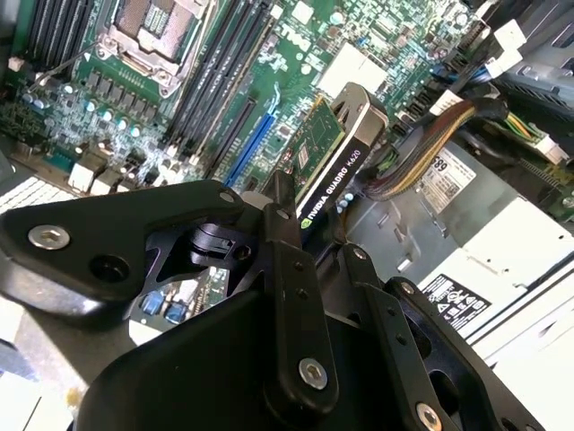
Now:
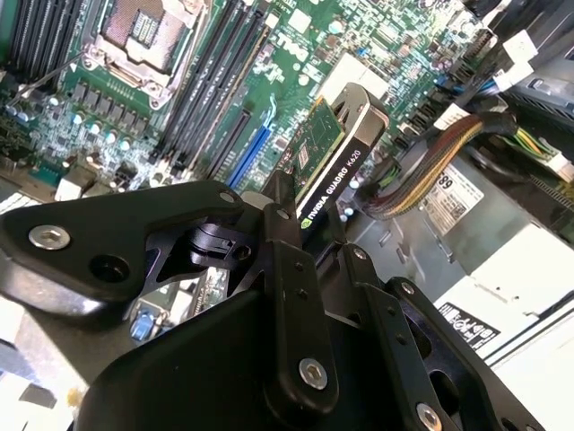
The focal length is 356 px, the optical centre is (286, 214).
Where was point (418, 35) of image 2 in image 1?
[415, 26]
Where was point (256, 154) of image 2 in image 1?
[260, 141]
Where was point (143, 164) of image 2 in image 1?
[153, 151]
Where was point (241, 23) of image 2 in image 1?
[247, 14]
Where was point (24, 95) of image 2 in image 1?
[41, 83]
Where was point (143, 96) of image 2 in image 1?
[154, 84]
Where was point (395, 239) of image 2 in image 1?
[393, 220]
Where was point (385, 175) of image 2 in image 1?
[383, 160]
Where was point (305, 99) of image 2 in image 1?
[307, 87]
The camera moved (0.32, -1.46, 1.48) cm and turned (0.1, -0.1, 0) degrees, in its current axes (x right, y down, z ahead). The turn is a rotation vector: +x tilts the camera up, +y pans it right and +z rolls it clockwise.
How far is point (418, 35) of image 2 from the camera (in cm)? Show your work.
Match in image 1: (415, 26)
Lens distortion: small
Corrected for the turn = (415, 26) rotated by (-0.1, 0.1, 0) degrees = (416, 27)
Disparity in y = 27 - 35 = -8 px, too small to triangulate
Estimated depth ~ 27.1 cm
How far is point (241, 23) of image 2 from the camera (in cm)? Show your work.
Match in image 1: (247, 14)
Lens distortion: small
Corrected for the turn = (247, 14) rotated by (-0.1, 0.1, 0) degrees = (248, 15)
Disparity in y = 15 - 23 = -8 px, too small to triangulate
Estimated depth ~ 26.3 cm
